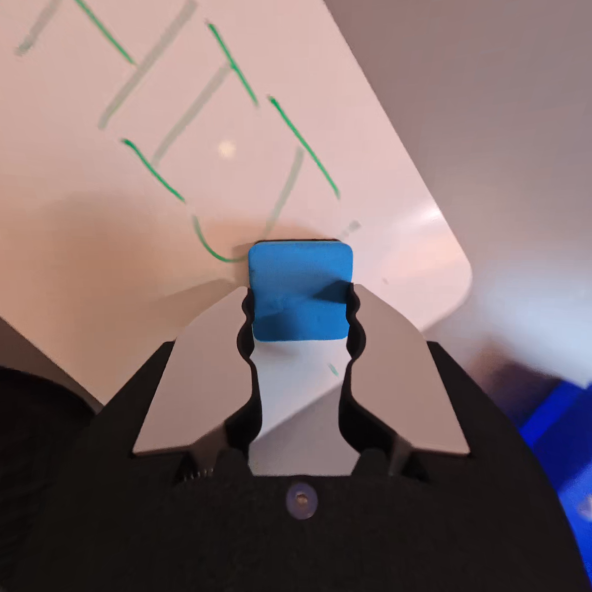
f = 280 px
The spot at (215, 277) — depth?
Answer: 15.7 centimeters
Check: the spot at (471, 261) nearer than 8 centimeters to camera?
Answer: no
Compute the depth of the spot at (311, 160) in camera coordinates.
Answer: 14.3 centimeters
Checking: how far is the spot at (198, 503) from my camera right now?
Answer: 4.8 centimeters
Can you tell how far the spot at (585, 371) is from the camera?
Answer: 17.4 centimeters
